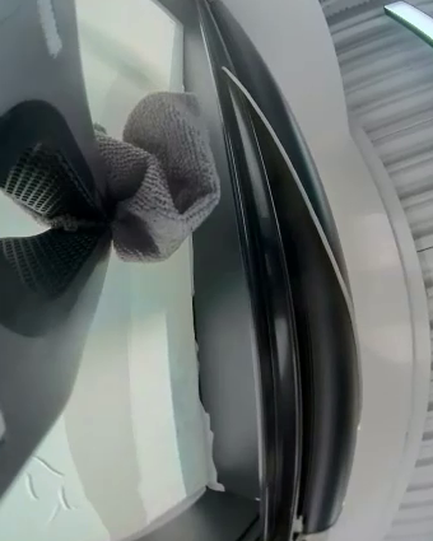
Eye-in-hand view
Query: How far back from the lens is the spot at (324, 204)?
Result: About 120 mm
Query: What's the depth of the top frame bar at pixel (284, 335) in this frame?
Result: About 116 mm
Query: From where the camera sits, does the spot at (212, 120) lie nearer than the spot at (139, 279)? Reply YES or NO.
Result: NO
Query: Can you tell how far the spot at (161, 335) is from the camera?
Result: About 138 mm
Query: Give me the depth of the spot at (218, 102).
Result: About 150 mm
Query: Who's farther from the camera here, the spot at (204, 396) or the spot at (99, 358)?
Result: The spot at (204, 396)
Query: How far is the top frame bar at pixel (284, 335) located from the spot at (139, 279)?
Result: About 102 mm
